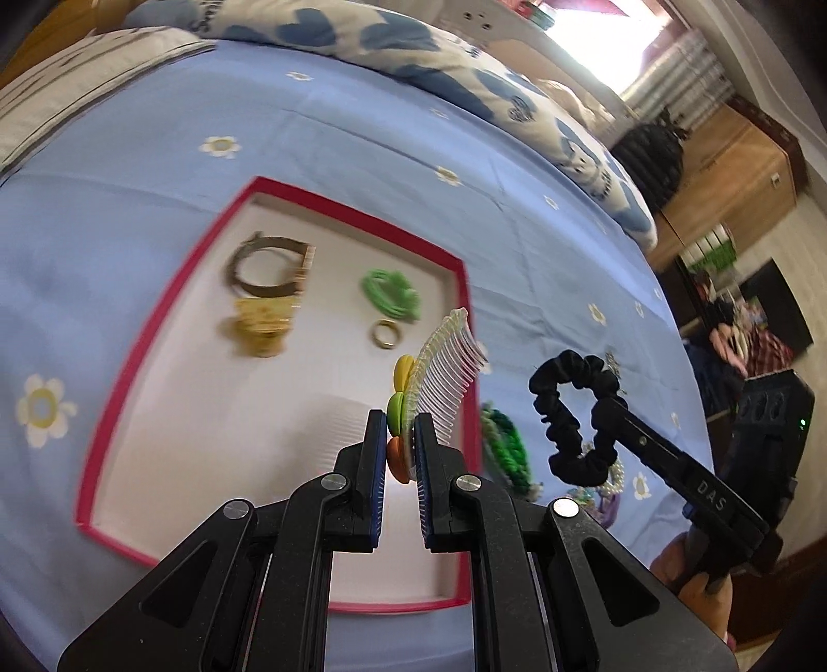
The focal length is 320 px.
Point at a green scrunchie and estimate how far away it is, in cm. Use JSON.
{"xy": [388, 290], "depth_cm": 26.2}
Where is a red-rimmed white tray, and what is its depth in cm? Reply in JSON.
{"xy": [202, 423], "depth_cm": 15.0}
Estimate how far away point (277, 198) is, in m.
0.252
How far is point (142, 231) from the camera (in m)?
0.181
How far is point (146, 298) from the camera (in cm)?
16.4
